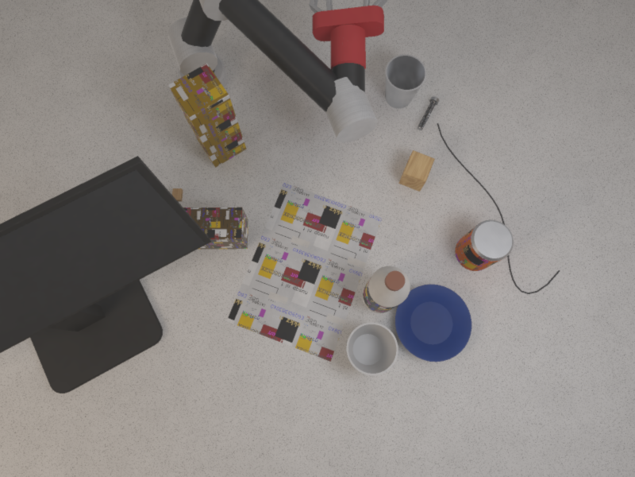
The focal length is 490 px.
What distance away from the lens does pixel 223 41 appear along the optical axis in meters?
1.070

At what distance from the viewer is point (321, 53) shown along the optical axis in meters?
1.064

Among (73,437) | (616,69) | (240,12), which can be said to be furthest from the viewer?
(616,69)

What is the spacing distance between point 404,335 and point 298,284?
0.220 metres

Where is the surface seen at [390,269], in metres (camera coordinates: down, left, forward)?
(0.050, -0.120, 0.802)

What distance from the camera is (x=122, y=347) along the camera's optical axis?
0.904m

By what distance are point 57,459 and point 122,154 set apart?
0.582 meters

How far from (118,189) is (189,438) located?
55.1 cm

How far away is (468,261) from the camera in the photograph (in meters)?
0.905

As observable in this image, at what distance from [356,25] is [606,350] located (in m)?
0.744

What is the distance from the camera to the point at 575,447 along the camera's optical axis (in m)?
0.877

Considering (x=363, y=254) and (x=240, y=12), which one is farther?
(x=363, y=254)

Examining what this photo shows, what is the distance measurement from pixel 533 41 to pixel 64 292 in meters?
1.043

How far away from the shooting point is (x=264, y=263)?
953mm

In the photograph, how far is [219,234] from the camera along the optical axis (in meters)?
0.880

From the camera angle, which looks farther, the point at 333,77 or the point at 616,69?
the point at 616,69

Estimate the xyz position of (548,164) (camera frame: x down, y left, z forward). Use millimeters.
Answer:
(-152, -473, 1006)

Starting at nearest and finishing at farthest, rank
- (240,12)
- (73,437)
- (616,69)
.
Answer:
1. (240,12)
2. (73,437)
3. (616,69)

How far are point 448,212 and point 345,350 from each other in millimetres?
340

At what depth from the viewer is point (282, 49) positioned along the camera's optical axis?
2.617 ft

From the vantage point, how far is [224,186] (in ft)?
3.249

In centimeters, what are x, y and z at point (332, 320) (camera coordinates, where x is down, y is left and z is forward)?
(15.5, -2.9, 92.8)
